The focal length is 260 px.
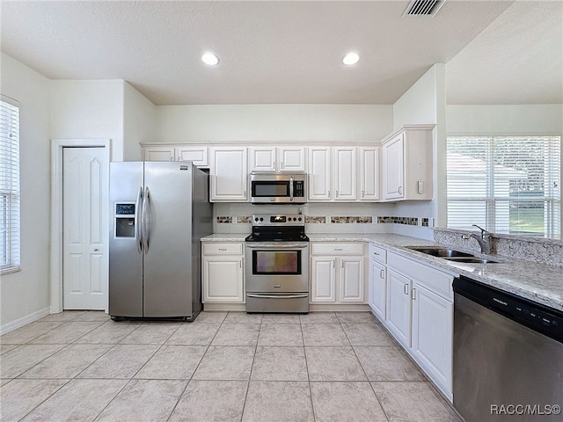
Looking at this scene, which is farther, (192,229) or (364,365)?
(192,229)

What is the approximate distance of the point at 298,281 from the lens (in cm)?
327

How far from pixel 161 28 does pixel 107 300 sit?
3111 millimetres

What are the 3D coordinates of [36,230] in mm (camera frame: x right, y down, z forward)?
(-2885, 233, 3062)

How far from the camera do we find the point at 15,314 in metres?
2.81

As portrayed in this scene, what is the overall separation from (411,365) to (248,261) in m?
1.98

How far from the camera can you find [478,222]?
2652mm

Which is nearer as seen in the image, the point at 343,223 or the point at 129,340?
the point at 129,340

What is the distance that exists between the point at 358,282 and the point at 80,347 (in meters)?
3.03

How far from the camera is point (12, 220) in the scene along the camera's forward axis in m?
2.84

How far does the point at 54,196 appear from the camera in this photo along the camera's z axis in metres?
3.22

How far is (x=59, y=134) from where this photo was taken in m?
3.27

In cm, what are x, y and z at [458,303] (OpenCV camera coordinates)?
(107, 56, 158)

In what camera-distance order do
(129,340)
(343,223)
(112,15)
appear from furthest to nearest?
(343,223)
(129,340)
(112,15)

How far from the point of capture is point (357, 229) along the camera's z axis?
4.00 meters

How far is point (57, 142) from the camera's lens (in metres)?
3.24

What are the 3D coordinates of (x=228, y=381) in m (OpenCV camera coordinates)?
(-0.40, 1.30, 1.97)

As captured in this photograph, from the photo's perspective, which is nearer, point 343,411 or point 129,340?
point 343,411

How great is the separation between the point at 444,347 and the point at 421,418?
45 centimetres

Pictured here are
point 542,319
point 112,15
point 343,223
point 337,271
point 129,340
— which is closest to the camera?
point 542,319

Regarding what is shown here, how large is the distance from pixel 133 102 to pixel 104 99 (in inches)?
12.6

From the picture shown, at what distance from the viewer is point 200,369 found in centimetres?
212

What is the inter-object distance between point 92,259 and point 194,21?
9.79 ft
